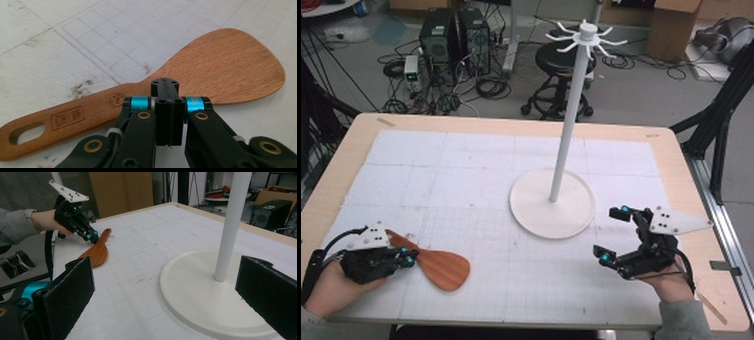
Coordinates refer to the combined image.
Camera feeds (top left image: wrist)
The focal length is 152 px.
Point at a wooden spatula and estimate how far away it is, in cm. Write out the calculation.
Pixel: (224, 66)
Opposite edges: (18, 118), (273, 55)
Size in the image = √((273 - 18)² + (118 - 55)²) = 263 px
Physical size ≈ 20.3 cm
Depth = focal length × physical size / size in the image = 152 × 20.3 / 263 = 11.7 cm
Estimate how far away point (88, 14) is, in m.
0.162
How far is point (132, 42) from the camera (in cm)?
14.6
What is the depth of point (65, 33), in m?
0.146
